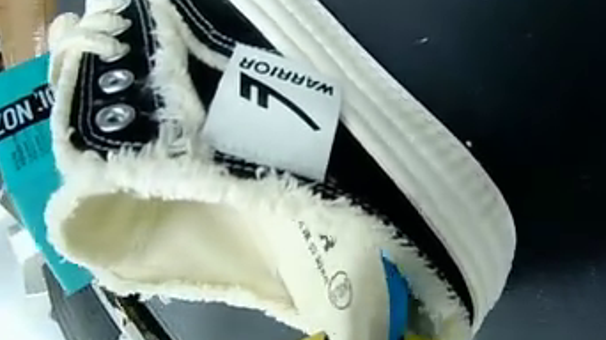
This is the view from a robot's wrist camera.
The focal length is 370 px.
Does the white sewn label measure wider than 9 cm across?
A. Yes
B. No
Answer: B.
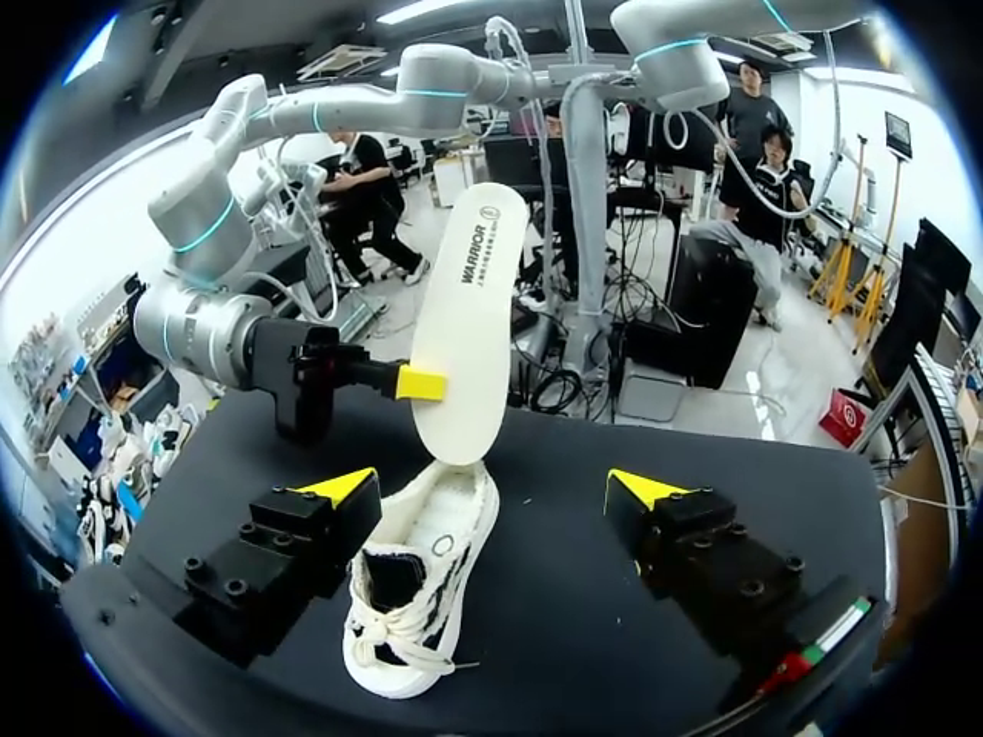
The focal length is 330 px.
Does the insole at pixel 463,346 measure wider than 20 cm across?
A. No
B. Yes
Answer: A.
